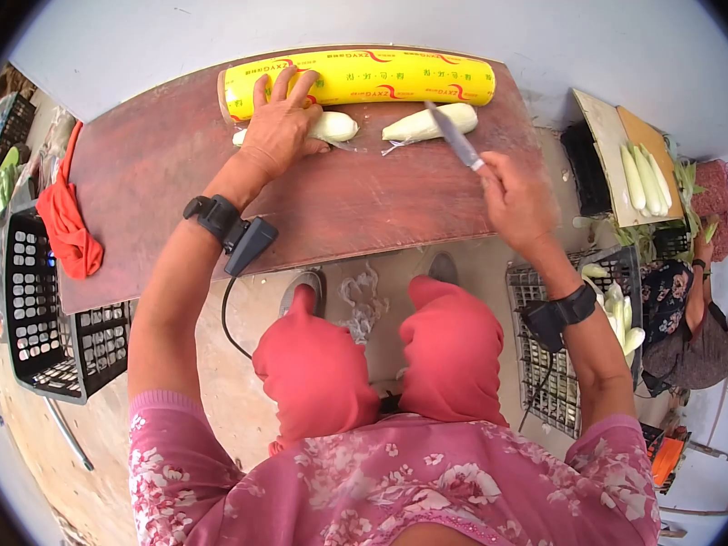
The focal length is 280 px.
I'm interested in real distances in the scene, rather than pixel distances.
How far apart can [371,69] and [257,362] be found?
39.6cm

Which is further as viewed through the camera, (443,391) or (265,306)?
(265,306)

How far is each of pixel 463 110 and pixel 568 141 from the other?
82.5 centimetres

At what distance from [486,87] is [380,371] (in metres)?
0.647

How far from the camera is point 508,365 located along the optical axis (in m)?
0.741

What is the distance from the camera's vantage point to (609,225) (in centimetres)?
85.8

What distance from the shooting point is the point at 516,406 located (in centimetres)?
72.9

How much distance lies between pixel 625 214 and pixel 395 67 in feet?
2.221

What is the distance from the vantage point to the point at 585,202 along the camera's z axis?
0.790m

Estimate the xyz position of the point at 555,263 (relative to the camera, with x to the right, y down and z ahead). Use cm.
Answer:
(21.1, -1.2, 25.7)

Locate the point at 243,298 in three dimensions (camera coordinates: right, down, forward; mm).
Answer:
(-294, 61, 635)

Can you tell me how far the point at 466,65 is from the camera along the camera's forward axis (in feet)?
1.066

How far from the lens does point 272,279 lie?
63.9 centimetres

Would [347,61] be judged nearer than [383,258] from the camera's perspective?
Yes

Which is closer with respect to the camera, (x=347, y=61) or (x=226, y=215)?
(x=226, y=215)

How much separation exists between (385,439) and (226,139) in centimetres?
44.0

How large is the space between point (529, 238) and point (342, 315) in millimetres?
479

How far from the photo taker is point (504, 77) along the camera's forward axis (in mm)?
431

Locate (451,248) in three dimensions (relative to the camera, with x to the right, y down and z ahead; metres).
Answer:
(0.231, -0.066, 0.712)

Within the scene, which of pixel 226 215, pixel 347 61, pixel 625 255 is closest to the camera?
pixel 226 215

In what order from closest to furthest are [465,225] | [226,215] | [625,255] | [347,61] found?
1. [226,215]
2. [347,61]
3. [465,225]
4. [625,255]

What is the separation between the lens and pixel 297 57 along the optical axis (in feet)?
0.939

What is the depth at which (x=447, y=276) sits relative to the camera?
2.220 feet
